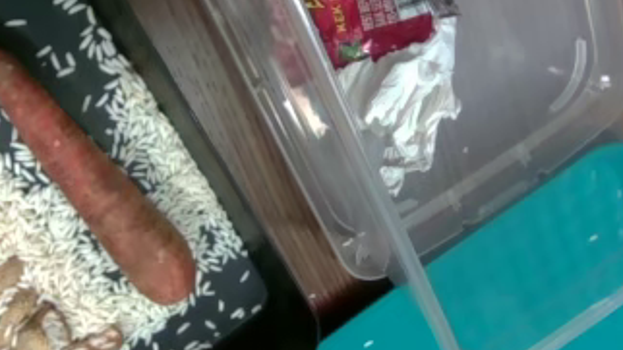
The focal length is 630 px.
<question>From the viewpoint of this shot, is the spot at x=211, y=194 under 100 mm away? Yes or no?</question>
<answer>No.</answer>
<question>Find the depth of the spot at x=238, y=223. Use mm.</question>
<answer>287</answer>
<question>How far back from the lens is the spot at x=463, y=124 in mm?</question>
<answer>319</answer>
